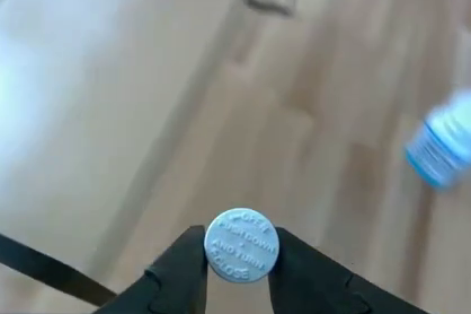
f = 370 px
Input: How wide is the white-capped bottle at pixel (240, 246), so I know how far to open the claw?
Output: 1.8 cm
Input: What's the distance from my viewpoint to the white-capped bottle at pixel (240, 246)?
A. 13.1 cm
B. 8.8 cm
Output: B
